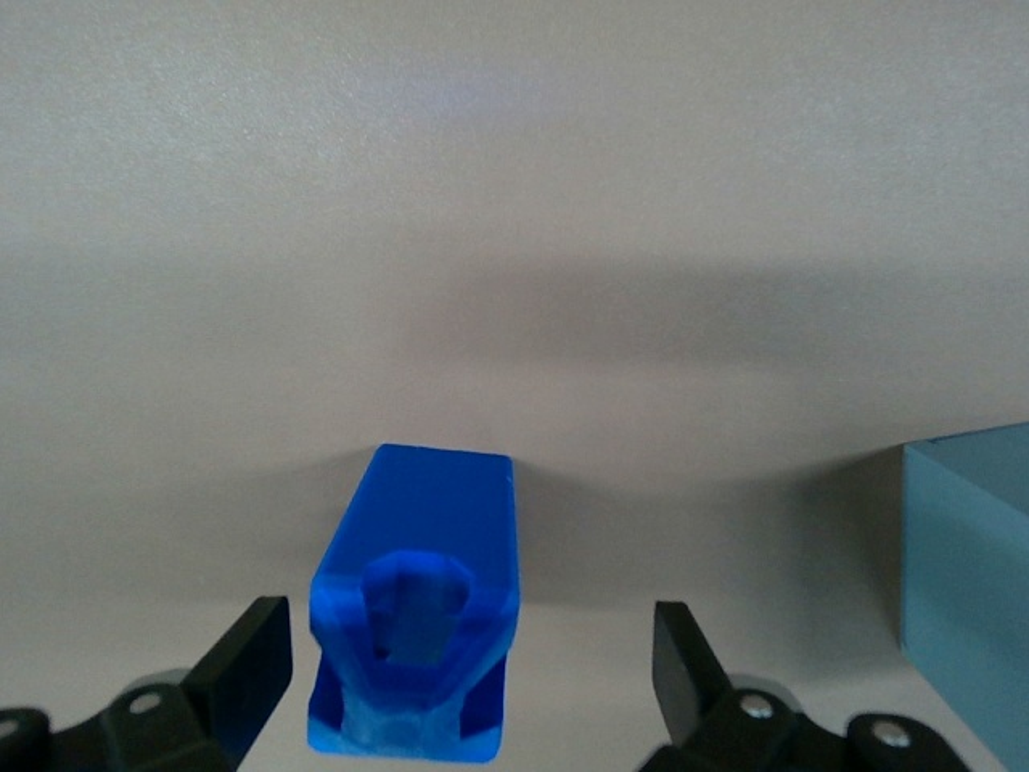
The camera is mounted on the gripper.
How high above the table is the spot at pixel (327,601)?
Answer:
82 mm.
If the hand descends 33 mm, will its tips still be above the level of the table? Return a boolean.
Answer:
True.
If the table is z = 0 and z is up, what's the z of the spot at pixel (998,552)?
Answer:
44 mm.
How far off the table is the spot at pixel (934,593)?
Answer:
17 mm.
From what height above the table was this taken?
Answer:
198 mm.
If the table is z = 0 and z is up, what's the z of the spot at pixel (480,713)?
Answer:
84 mm.
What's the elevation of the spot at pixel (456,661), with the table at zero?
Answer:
88 mm.
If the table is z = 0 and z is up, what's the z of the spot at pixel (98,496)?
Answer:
0 mm.
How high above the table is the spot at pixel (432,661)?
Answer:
87 mm.
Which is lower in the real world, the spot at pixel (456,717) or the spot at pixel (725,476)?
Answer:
The spot at pixel (725,476).
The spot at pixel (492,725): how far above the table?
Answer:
84 mm.
